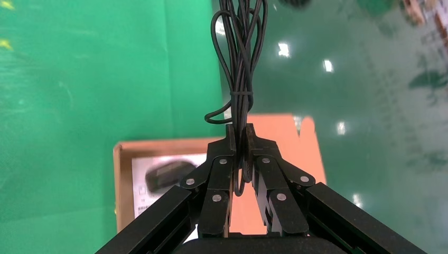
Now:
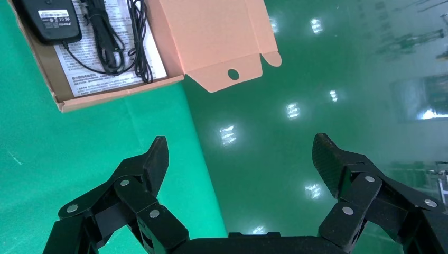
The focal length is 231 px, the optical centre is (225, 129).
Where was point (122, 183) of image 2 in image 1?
on the gripper
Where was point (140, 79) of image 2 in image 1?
out of view
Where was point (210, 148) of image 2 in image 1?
out of view
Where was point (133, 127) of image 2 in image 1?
out of view
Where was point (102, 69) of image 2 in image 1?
out of view
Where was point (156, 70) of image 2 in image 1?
out of view
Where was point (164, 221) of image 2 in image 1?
on the gripper
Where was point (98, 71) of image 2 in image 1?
out of view
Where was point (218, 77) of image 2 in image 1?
out of view
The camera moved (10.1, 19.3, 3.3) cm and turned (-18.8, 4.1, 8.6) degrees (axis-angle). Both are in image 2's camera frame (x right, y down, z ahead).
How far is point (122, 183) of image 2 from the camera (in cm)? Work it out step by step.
In image 1: it moves with the camera, so can't triangulate
Depth by eye ≈ 9.9 cm
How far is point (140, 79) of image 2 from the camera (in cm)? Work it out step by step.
In image 1: out of view, so can't triangulate
Depth by eye ≈ 36.3 cm
